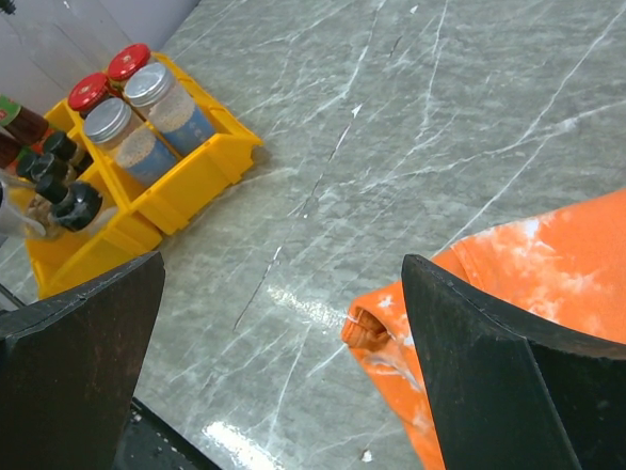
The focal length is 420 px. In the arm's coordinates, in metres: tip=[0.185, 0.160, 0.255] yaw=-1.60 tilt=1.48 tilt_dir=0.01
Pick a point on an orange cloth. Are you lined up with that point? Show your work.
Orange cloth: pixel (556, 264)
Where the gripper would land if lowered vertically: (411, 390)
Error right in the image ≈ 0.124 m
Error up in the image ≈ 0.076 m
Image right, in the arm's axes = (cos(yaw), sin(yaw)) = (cos(-1.60), sin(-1.60)) = (-0.029, -1.000)
Image up, in the arm's axes = (-sin(yaw), cos(yaw)) = (1.000, -0.029)
Move = error right × image right + error up × image up = 0.124 × (-0.029, -1.000) + 0.076 × (1.000, -0.029) = (0.072, -0.126) m
Goal = tip + move = (0.185, 0.160) + (0.072, -0.126) = (0.257, 0.034) m
Distance to move = √(0.072² + (-0.126)²) = 0.145 m
Lined up (within 0.02 m)? 0.145 ≥ 0.02, so no
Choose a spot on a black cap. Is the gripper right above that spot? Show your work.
Black cap: pixel (48, 187)
Where the gripper would land if lowered vertically: (411, 390)
Error right in the image ≈ -0.325 m
Error up in the image ≈ 0.200 m
Image right, in the arm's axes = (cos(yaw), sin(yaw)) = (cos(-1.60), sin(-1.60)) = (-0.029, -1.000)
Image up, in the arm's axes = (-sin(yaw), cos(yaw)) = (1.000, -0.029)
Move = error right × image right + error up × image up = -0.325 × (-0.029, -1.000) + 0.200 × (1.000, -0.029) = (0.209, 0.319) m
Goal = tip + move = (0.185, 0.160) + (0.209, 0.319) = (0.394, 0.479) m
Distance to move = √(0.209² + 0.319²) = 0.381 m
Lined up (within 0.02 m)? 0.381 ≥ 0.02, so no
